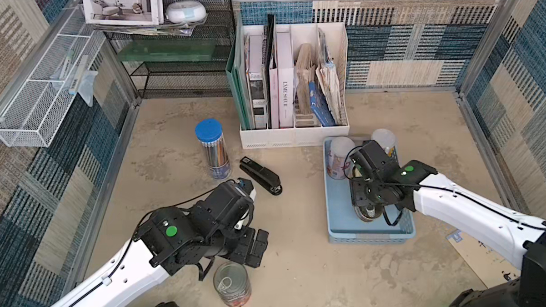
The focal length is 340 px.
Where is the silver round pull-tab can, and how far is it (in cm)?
(231, 280), 73.5 cm
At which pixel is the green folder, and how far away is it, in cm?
(237, 67), 84.7 cm
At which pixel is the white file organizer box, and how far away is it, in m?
(295, 79), 0.957 m
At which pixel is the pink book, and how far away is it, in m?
(283, 103), 1.013 m
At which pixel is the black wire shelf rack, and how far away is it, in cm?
(176, 60), 97.0 cm
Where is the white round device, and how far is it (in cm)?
(188, 11), 87.1 cm
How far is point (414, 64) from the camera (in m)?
1.197
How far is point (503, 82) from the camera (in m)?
1.053
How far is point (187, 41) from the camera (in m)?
1.101
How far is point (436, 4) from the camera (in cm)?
102.5
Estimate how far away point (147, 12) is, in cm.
82.5
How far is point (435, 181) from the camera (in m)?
0.581
